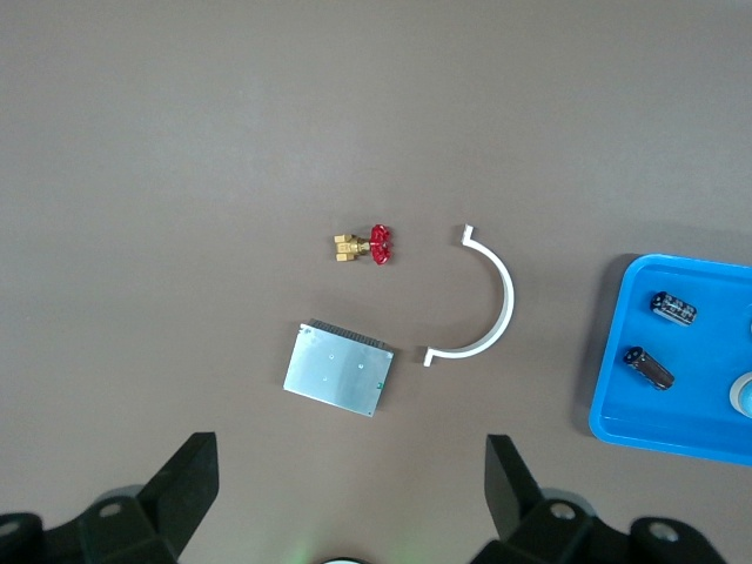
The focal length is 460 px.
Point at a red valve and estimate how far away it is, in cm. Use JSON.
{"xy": [380, 241], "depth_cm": 57.6}
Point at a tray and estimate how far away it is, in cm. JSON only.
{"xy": [690, 420], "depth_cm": 63.4}
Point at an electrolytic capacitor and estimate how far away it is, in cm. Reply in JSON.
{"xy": [638, 358], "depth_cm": 59.6}
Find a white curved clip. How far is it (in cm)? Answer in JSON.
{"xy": [448, 353], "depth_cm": 61.7}
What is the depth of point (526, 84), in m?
0.572
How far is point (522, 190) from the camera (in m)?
0.595
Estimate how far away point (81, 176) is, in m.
0.631
